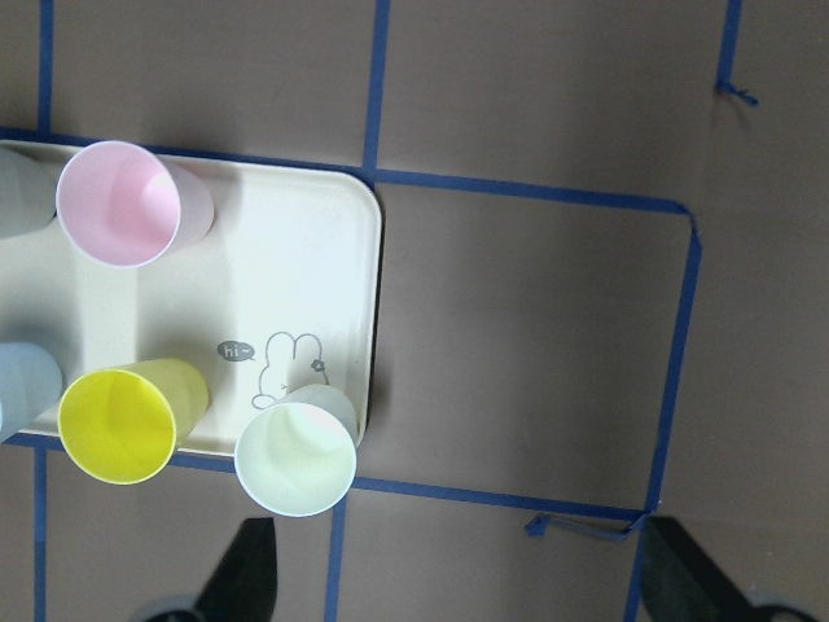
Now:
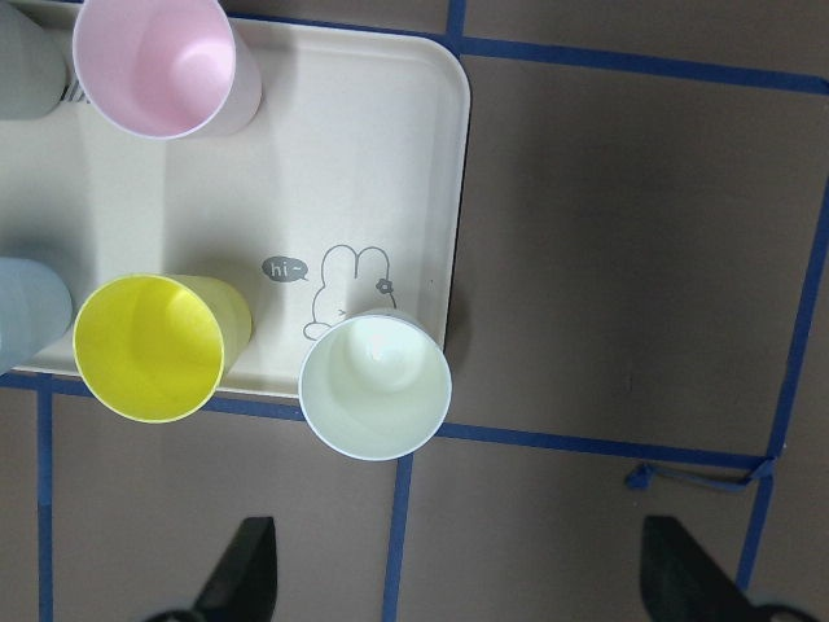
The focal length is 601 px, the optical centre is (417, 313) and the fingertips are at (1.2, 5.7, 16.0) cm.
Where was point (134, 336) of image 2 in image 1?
[108, 413]
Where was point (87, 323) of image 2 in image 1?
[70, 404]
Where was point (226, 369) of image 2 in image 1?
[183, 437]
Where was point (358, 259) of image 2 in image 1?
[295, 344]
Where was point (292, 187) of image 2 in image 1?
[240, 286]
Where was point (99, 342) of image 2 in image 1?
[79, 419]
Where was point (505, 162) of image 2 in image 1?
[414, 268]
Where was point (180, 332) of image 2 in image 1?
[145, 409]
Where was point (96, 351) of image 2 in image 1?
[77, 427]
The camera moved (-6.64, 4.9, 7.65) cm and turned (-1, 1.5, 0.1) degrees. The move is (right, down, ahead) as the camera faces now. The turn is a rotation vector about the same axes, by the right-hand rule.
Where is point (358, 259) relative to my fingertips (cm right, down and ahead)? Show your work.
In image 1: (295, 344)
Lens distortion: small
Without the rotation = (295, 344) rotated by (1, -1.5, -0.1) degrees = (279, 334)
Disparity in x = 279 - 358 = -79 px
Pixels from centre = 279 - 417 = -138 px
Depth = (focal length * move right - pixels from centre * move ahead) / disparity = (601 * (-6.64) - (-138) * 7.65) / (-79) = (-3990.64 - (-1055.7)) / (-79) = -2934.94 / (-79) = 37.2 cm
Right of the camera = (x - centre x) * depth / focal length = (358 - 417) * 37.2 / 601 = -3.7 cm
Down from the camera = (y - centre y) * depth / focal length = (259 - 313) * 37.2 / 601 = -3.3 cm
Offset = (right, down, depth) - fingertips = (-3.7, -3.3, 37.2) - (1.2, 5.7, 16.0) = (-4.9, -9.0, 21.2) cm
Between the fingers? no
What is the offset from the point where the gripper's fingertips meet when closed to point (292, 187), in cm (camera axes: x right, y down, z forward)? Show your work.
In image 1: (240, 286)
Lens distortion: small
Without the rotation = (240, 286) rotated by (1, -1.5, -0.1) degrees = (223, 276)
Disparity in y = 276 - 187 = 89 px
Pixels from centre = 276 - 313 = -37 px
Depth = (focal length * move down - pixels from centre * move ahead) / disparity = (601 * 4.9 - (-37) * 7.65) / 89 = (2944.9 - (-283.05)) / 89 = 3227.95 / 89 = 36.3 cm
Right of the camera = (x - centre x) * depth / focal length = (292 - 417) * 36.3 / 601 = -7.5 cm
Down from the camera = (y - centre y) * depth / focal length = (187 - 313) * 36.3 / 601 = -7.6 cm
Offset = (right, down, depth) - fingertips = (-7.5, -7.6, 36.3) - (1.2, 5.7, 16.0) = (-8.7, -13.3, 20.3) cm
Between the fingers? no
